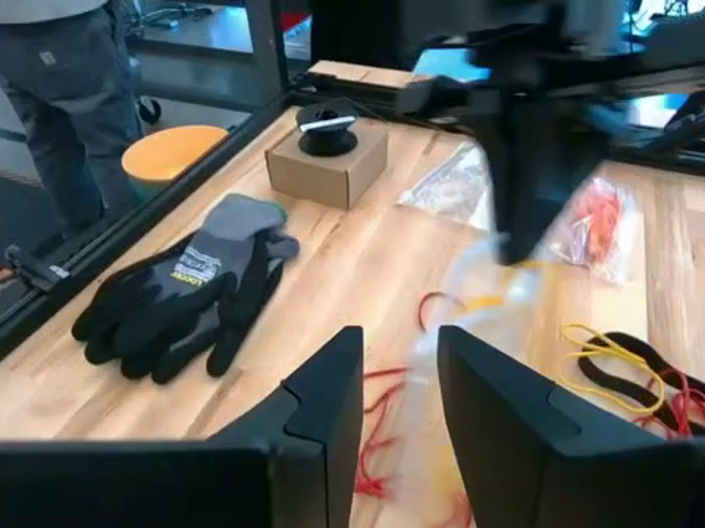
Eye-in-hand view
| the point at 149,201 z-depth | 52.8 cm. |
| the point at 47,269 z-depth | 43.7 cm. |
| the point at 483,380 z-depth | 7.7 cm. |
| the point at 82,395 z-depth | 37.1 cm. |
| the point at 15,211 z-depth | 196.6 cm. |
| the point at 434,82 z-depth | 26.8 cm. |
| the point at 601,107 depth from viewpoint | 20.3 cm. |
